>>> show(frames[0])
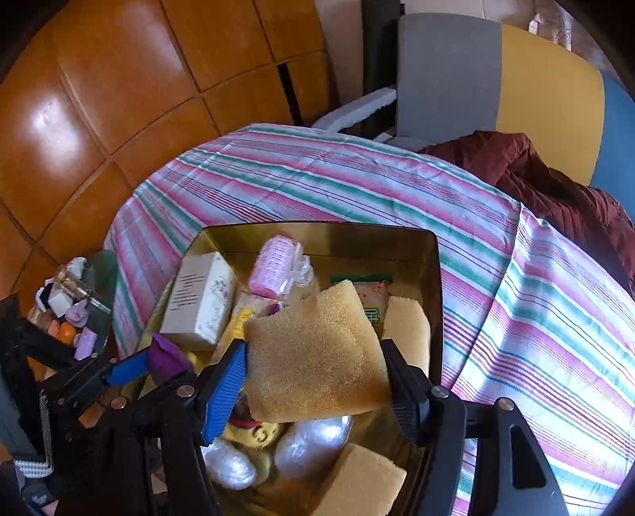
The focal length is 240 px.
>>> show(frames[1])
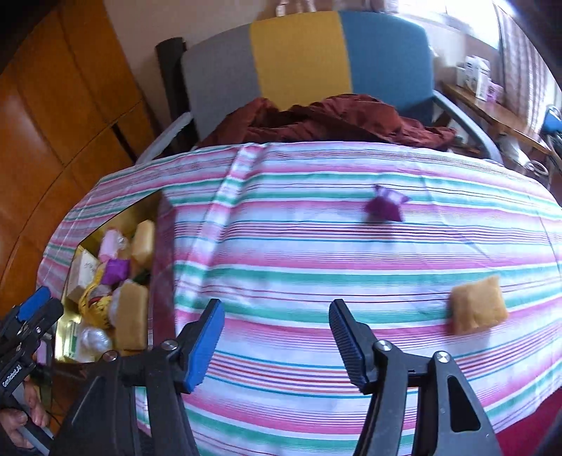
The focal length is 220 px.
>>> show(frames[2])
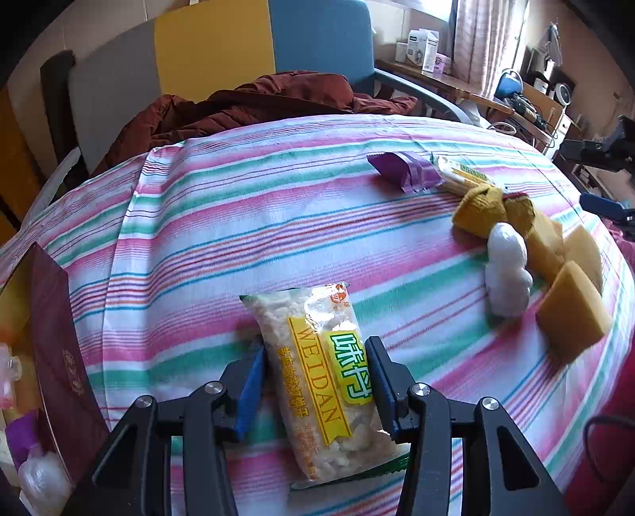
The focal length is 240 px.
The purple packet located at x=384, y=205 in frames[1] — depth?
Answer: Around 24.8 cm.
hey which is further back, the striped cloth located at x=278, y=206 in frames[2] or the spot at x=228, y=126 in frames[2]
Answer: The spot at x=228, y=126 in frames[2] is further.
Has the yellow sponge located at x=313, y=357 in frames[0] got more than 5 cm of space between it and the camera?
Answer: Yes
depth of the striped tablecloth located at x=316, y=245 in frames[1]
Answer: It's about 26.5 cm away.
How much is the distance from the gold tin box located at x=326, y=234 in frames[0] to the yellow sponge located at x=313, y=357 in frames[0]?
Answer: My estimate is 17.1 cm.
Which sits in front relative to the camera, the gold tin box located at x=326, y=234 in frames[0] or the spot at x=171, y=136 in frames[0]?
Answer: The closer one is the gold tin box located at x=326, y=234 in frames[0].
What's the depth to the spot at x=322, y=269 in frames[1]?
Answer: It's roughly 24.4 cm from the lens.
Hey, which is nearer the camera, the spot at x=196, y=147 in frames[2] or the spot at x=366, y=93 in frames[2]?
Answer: The spot at x=196, y=147 in frames[2] is closest.
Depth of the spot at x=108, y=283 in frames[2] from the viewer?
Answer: Roughly 14.3 cm.
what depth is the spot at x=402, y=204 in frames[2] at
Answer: It's 19.8 cm away.
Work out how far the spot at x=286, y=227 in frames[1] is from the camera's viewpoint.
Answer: The camera is 28.9 cm from the spot at x=286, y=227 in frames[1].
